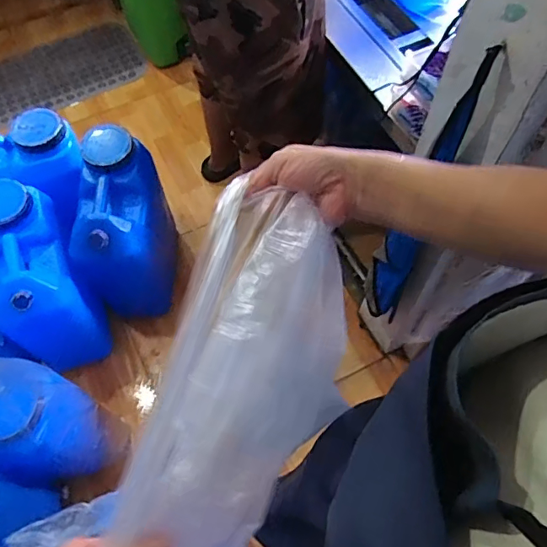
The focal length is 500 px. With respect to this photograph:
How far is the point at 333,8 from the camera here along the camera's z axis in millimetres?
1060

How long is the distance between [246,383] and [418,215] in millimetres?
196

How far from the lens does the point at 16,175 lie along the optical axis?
1192 mm

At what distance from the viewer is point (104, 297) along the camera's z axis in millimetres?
1226

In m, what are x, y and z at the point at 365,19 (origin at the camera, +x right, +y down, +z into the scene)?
(0.194, -0.535, 1.061)

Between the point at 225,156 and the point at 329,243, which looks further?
the point at 225,156

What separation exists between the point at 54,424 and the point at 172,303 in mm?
523

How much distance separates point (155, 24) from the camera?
1820 mm

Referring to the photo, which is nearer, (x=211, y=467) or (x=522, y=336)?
(x=522, y=336)

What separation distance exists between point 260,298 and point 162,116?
4.908 feet

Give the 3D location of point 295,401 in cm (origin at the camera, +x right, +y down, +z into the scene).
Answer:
(1.8, 10.7, 41.9)

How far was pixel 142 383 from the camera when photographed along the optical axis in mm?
1342

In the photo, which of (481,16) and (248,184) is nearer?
(248,184)

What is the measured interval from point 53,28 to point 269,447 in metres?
2.066

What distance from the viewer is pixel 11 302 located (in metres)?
0.987

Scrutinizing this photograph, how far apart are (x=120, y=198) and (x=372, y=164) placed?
84.4 centimetres

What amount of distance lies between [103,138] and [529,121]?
2.941 feet

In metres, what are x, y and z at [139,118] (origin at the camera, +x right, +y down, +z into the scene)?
(-0.458, -0.530, 1.716)

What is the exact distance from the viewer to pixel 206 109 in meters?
1.388

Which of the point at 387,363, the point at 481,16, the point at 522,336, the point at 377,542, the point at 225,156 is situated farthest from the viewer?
the point at 225,156

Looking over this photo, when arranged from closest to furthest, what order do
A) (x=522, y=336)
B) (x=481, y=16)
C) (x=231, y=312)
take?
1. (x=522, y=336)
2. (x=231, y=312)
3. (x=481, y=16)

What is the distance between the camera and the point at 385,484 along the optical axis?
260 millimetres

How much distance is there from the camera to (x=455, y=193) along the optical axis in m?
0.409
